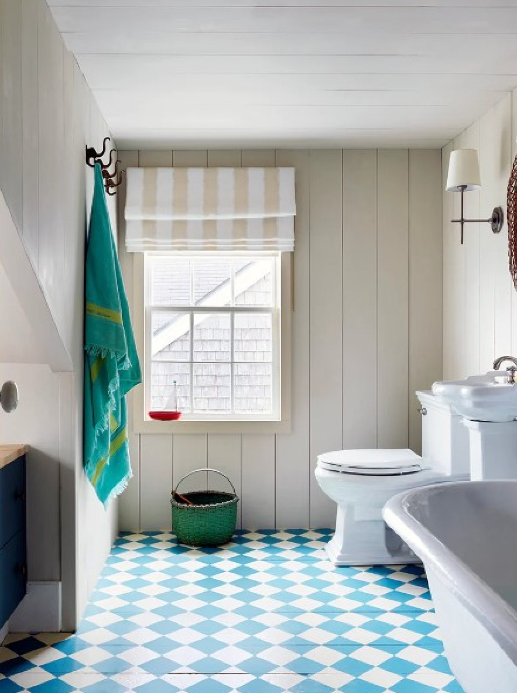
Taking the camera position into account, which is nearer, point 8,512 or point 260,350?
point 8,512

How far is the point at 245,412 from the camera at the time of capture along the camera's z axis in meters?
4.59

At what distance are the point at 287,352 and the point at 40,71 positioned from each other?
2.32 meters

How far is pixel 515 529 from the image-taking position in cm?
232

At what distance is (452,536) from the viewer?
228 cm

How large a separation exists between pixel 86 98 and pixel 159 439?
1997 mm

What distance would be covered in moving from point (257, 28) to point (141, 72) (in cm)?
70

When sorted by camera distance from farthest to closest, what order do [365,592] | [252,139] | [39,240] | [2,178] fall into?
1. [252,139]
2. [365,592]
3. [39,240]
4. [2,178]

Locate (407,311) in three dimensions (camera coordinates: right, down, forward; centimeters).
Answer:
(89, -21, 457)

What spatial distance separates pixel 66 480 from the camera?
3108 mm

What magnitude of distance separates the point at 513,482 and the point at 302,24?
1.74 meters

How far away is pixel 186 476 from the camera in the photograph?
4.42 meters

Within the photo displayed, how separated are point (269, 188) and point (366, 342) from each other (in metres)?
1.07

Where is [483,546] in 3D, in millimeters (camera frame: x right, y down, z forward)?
(680, 605, 2307)

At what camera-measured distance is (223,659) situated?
2798mm

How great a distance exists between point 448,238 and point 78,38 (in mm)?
2415

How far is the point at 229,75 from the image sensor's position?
332 centimetres

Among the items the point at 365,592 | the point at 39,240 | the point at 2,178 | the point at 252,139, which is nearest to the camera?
the point at 2,178

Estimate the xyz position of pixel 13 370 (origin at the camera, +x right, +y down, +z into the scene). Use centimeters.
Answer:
(-99, 10, 312)

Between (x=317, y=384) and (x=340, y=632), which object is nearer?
(x=340, y=632)

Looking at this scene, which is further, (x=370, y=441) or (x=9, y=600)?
(x=370, y=441)

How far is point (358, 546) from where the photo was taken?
3.93 metres

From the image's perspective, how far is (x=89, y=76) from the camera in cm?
335
